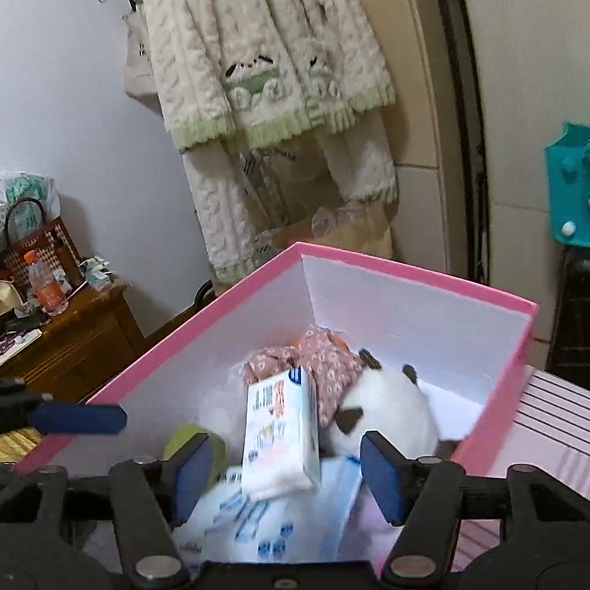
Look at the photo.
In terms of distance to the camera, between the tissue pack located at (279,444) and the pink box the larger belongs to the pink box.
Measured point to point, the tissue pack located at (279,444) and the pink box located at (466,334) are 153 mm apart.
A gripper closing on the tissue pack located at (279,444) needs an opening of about 44 mm.
